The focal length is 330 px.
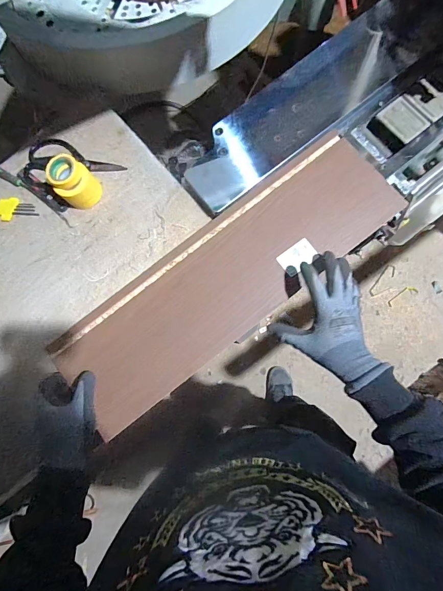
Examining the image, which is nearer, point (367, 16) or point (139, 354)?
point (139, 354)

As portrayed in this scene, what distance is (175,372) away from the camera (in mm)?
550

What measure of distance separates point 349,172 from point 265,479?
1.629 ft

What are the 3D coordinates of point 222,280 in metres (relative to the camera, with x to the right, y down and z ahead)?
(0.001, -0.025, 0.560)

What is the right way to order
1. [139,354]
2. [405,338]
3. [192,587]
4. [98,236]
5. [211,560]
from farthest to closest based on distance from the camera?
[405,338]
[98,236]
[139,354]
[211,560]
[192,587]

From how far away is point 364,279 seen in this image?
1.502 meters

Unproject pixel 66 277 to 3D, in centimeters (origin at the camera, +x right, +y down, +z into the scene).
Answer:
(-28.4, -3.3, 61.5)

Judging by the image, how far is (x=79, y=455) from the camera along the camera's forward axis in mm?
438

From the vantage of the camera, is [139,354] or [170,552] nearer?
[170,552]

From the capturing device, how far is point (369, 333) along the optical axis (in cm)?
149.3

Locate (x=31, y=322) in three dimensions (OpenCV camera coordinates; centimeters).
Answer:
(-34.4, 5.0, 60.7)

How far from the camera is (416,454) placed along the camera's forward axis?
394 mm

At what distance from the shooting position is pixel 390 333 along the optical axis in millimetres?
1483

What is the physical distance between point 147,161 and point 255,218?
0.235 m

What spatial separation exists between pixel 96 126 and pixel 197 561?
700 mm

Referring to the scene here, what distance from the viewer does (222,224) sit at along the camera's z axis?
0.580 meters

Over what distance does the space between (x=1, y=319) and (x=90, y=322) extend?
182 mm

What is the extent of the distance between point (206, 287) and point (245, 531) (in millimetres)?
359

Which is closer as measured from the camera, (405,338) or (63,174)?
(63,174)

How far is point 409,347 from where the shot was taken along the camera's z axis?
58.34 inches

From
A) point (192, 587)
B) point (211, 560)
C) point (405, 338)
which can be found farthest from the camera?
point (405, 338)

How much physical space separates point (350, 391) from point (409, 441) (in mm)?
85

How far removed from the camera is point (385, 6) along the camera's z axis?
0.603 metres
